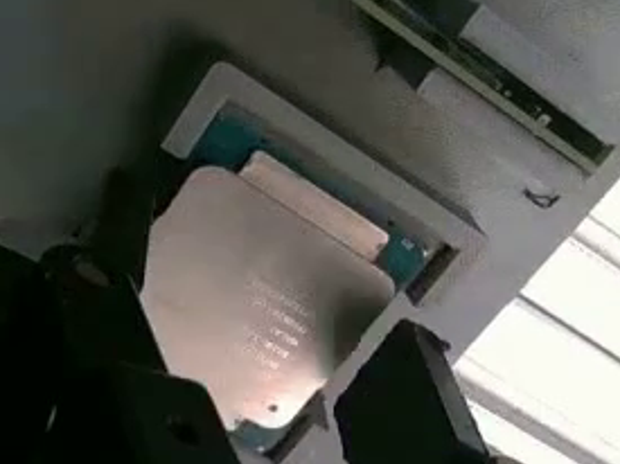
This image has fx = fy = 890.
1. Based on this photo, what's the distance between the point at x=68, y=5 and the cpu at x=264, y=300 in cm? Answer in JSON.
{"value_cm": 6.0}
2. Find the real distance, not the image one, between the point at x=131, y=201 and the point at x=404, y=302. (Unit: cm) Answer in JSON.
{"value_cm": 6.1}
3. What is the range offset of the point at x=618, y=354 behind the cpu at x=264, y=300 in cm? Answer in JSON.
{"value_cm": 3.8}
